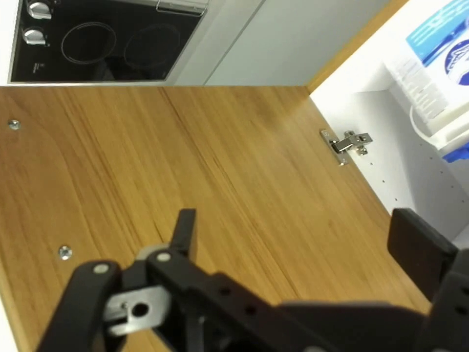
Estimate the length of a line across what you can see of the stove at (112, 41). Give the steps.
Real size ≈ 49.5 cm
Edges: (15, 41), (187, 41)
Size in pixels = 187 − 15 = 172 px
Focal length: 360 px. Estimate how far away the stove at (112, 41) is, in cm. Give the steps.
Distance = focal length × real size / size in pixels = 360 × 49.5 / 172 = 103.6 cm
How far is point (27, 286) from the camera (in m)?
0.21
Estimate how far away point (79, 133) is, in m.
0.28
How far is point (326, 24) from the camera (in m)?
0.88
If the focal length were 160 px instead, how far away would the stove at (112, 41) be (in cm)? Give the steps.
Distance = focal length × real size / size in pixels = 160 × 49.5 / 172 = 46.0 cm
